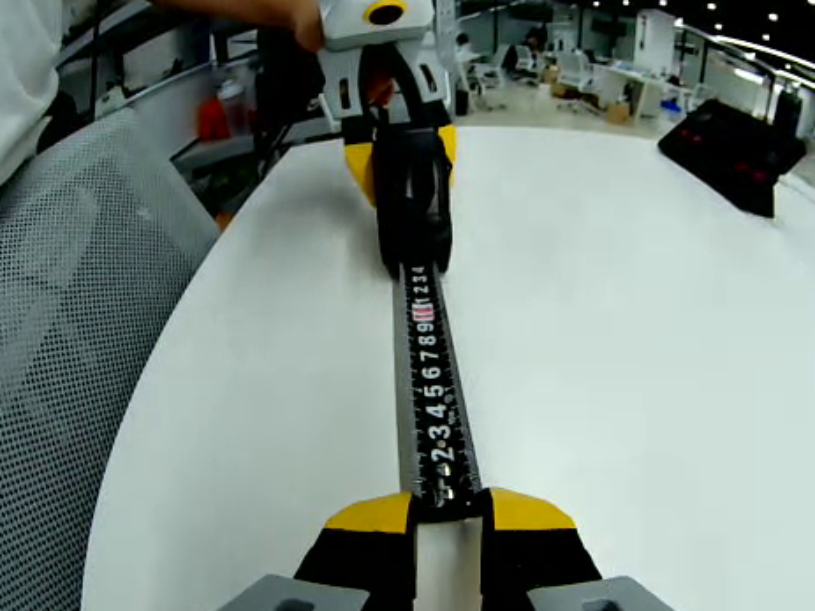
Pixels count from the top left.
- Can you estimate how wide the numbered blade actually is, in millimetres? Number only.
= 27
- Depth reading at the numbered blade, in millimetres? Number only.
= 122
